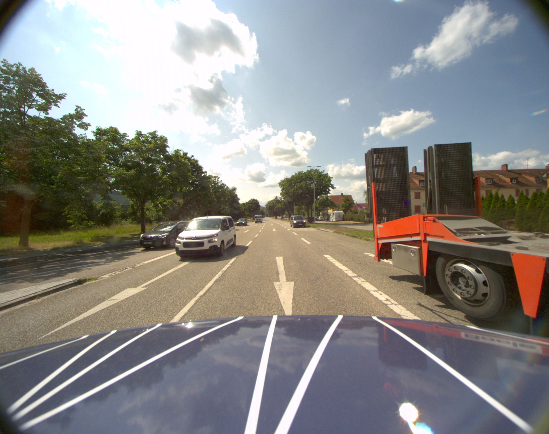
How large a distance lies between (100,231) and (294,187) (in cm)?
2837

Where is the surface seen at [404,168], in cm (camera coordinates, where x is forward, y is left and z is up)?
(465, -311, 122)

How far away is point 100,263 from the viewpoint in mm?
8427

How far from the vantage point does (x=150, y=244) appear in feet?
35.4

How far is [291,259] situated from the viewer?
7.63m

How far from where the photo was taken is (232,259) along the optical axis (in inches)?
316

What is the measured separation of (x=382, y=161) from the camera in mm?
4634

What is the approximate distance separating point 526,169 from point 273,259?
213 feet

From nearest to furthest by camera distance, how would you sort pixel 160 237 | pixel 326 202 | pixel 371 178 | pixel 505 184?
pixel 371 178 → pixel 160 237 → pixel 505 184 → pixel 326 202

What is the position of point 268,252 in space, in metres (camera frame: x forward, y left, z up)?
(9.39, 0.36, -1.60)

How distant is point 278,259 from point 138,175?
1876cm

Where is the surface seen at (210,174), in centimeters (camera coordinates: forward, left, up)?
(3261, 1109, 748)

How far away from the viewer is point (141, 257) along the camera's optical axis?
31.3 feet

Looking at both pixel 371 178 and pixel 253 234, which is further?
pixel 253 234

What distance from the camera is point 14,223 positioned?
2275 centimetres

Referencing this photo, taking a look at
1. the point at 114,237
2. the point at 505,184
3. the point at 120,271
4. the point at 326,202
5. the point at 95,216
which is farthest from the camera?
the point at 326,202

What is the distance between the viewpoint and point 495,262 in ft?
6.75

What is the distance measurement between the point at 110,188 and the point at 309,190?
27.8 m

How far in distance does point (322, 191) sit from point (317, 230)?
1473 centimetres

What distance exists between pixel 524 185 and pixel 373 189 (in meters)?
57.3

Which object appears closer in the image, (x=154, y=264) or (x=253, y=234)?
(x=154, y=264)

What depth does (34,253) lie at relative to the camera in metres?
10.3

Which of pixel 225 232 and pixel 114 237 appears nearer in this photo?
pixel 225 232
